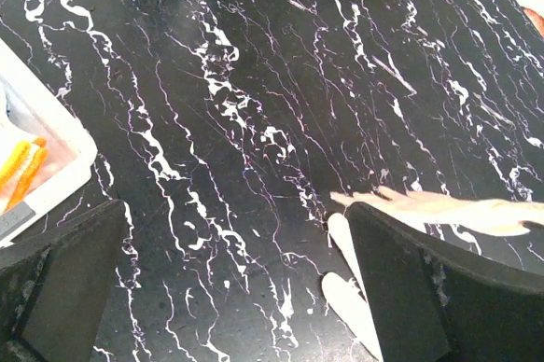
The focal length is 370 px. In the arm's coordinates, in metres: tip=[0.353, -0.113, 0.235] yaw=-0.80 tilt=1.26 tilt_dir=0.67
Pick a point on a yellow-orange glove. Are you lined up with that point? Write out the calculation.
Yellow-orange glove: at (3, 184)
Spot straight below the gripper: (171, 266)
Offset right in the image: about -0.153 m
Offset up in the image: about 0.062 m
Image right, in the arm's axes = (cos(yaw), sin(yaw)) = (cos(-0.80), sin(-0.80)) = (0.697, -0.717)
Image up, in the arm's axes = (-sin(yaw), cos(yaw)) = (0.717, 0.697)
Move = offset right * image right + offset up * image up = -0.153 * (0.697, -0.717) + 0.062 * (0.717, 0.697) = (-0.062, 0.153) m
Target = tip + move = (0.353, -0.113) + (-0.062, 0.153) = (0.291, 0.040) m
Distance to move = sqrt((-0.062)^2 + 0.153^2) = 0.165 m
Lined up (within 0.02 m)? 0.165 >= 0.02, so no
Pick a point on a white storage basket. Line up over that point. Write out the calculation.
White storage basket: at (63, 128)
Spot straight below the gripper: (171, 266)
Offset right in the image: about -0.101 m
Offset up in the image: about 0.095 m
Image right, in the arm's axes = (cos(yaw), sin(yaw)) = (cos(-0.80), sin(-0.80)) = (0.697, -0.717)
Image up, in the arm's axes = (-sin(yaw), cos(yaw)) = (0.717, 0.697)
Move = offset right * image right + offset up * image up = -0.101 * (0.697, -0.717) + 0.095 * (0.717, 0.697) = (-0.002, 0.139) m
Target = tip + move = (0.353, -0.113) + (-0.002, 0.139) = (0.351, 0.026) m
Distance to move = sqrt((-0.002)^2 + 0.139^2) = 0.139 m
Lined up before the move (within 0.02 m)? 0.139 >= 0.02, so no
